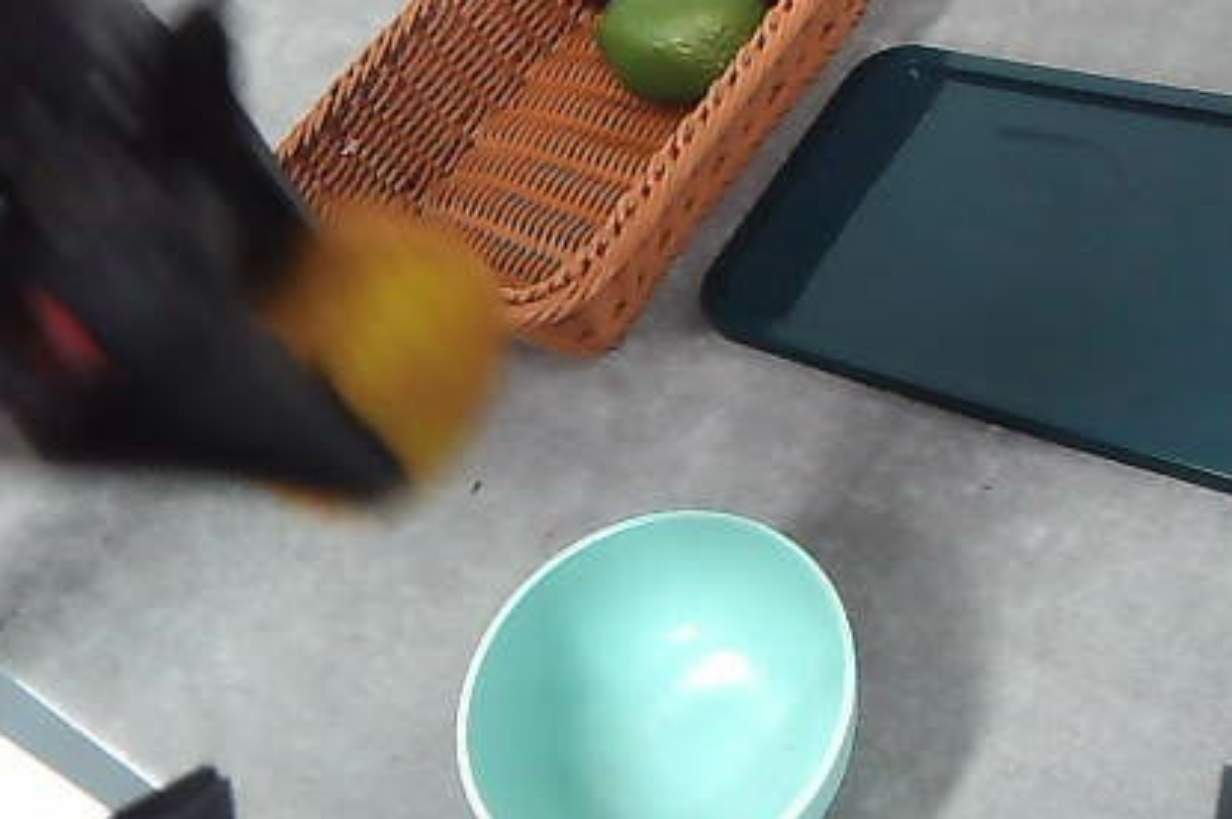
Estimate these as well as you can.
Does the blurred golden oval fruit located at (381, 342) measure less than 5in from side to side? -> Yes
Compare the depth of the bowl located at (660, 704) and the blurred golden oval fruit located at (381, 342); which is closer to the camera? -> The blurred golden oval fruit
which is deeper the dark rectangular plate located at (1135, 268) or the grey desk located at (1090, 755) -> The dark rectangular plate
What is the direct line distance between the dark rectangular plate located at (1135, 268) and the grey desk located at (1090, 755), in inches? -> About 7.2in
